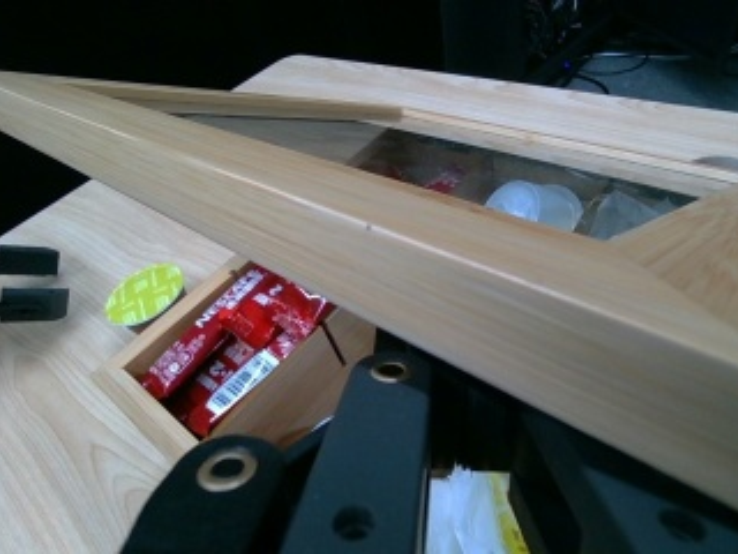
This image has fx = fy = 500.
Q: Camera distance of point (x=591, y=116)?
(A) 190.9cm
(B) 68.6cm
(C) 114.4cm
(D) 41.2cm
A: D
Q: I'd like the distance from the camera to point (x=280, y=377).
(A) 32.8cm
(B) 21.5cm
A: B
Q: For this image, determine the depth of point (x=605, y=414).
(A) 5.5cm
(B) 18.4cm
(C) 10.1cm
A: A
Q: How much is the distance from point (x=547, y=303) to point (x=65, y=215)?
(A) 245.3cm
(B) 118.2cm
(C) 56.9cm
(D) 509.4cm
A: C
